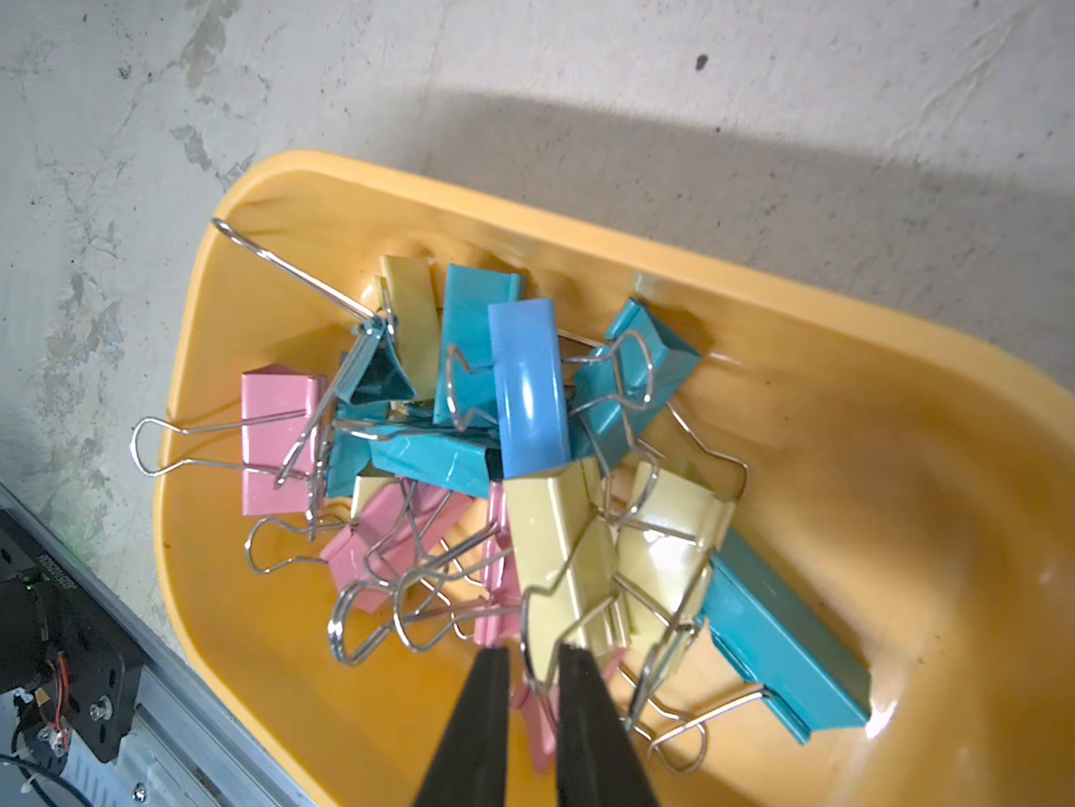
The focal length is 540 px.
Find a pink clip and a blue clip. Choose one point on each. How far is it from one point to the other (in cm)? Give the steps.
Pink clip: at (277, 393), depth ~ 19.2 cm
Blue clip: at (783, 650), depth ~ 13.9 cm
Gap across the image ~ 16.7 cm
Depth gap = 19.2 - 13.9 = 5.3 cm
Total distance = sqrt(gap across the image**2 + depth gap**2) = sqrt(16.7**2 + 5.3**2) = 17.5 cm
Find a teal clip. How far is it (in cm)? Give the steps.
Pixel: (473, 287)
Opposite edges: (466, 416), (486, 271)
Apparent size = sqrt((486 - 466)**2 + (416 - 271)**2) = 146 px
Physical size ~ 4.6 cm
Depth = focal length * physical size / apparent size = 540 * 4.6 / 146 = 17.0 cm
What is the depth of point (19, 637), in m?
0.326
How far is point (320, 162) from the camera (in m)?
0.149
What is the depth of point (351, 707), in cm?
17.9
